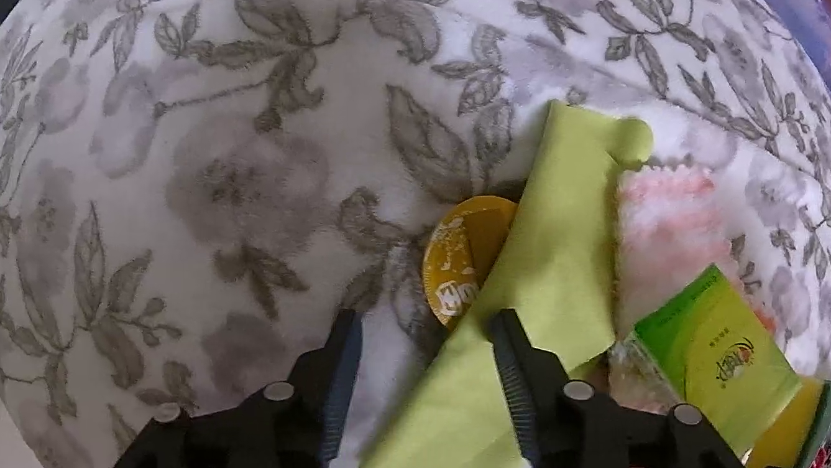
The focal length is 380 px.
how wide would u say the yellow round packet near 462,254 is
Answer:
Best guess: 2.3 cm.
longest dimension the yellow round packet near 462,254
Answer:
Approximately 4.4 cm.
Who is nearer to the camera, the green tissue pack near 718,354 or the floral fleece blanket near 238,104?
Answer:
The green tissue pack is nearer.
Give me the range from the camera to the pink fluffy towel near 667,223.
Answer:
14.1 cm.
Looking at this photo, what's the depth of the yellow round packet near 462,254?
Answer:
I'd estimate 12.7 cm.
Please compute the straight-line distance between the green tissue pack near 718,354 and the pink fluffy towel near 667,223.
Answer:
6.7 cm
